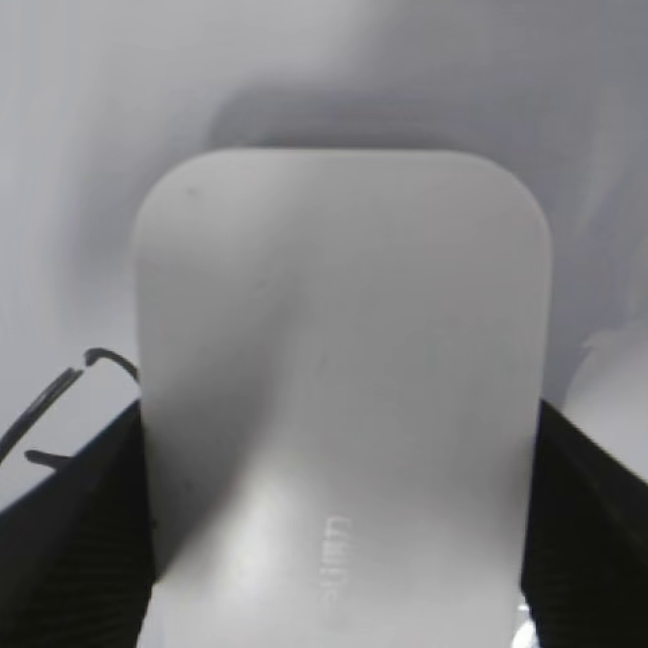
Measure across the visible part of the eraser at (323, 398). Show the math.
Real size: about 5.9 cm
Opposite edges: (142, 398), (537, 398)
Size in pixels = 537 - 142 = 395 px
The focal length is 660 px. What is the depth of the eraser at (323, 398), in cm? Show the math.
Distance = focal length * real size / size in pixels = 660 * 5.9 / 395 = 9.9 cm
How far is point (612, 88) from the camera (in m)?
0.12
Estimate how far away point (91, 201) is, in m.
0.14
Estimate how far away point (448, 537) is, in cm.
10.3
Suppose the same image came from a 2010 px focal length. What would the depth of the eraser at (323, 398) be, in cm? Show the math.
Distance = focal length * real size / size in pixels = 2010 * 5.9 / 395 = 30.0 cm
